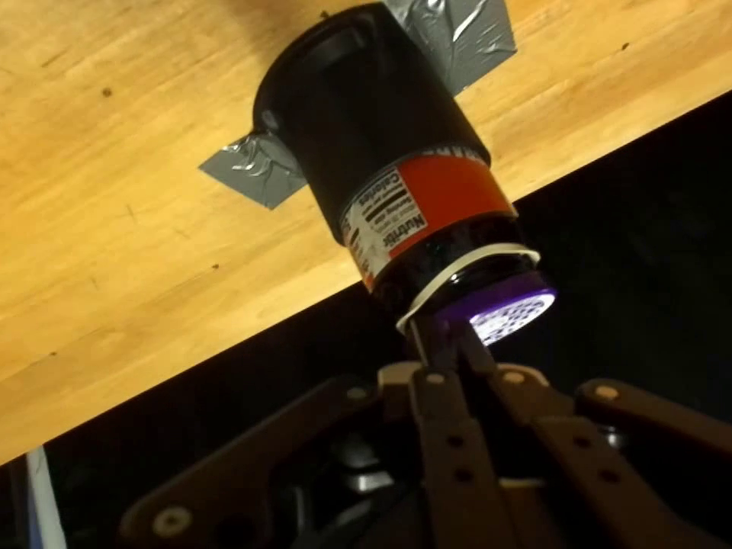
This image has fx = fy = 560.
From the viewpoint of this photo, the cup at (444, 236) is 21.9 cm away.
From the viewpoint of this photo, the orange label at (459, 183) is 22.9 cm away.
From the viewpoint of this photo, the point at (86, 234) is 29.0 cm away.
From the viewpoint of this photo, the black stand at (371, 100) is 23.6 cm away.
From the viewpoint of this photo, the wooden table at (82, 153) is 23.9 cm away.
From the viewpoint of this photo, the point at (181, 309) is 42.3 cm away.
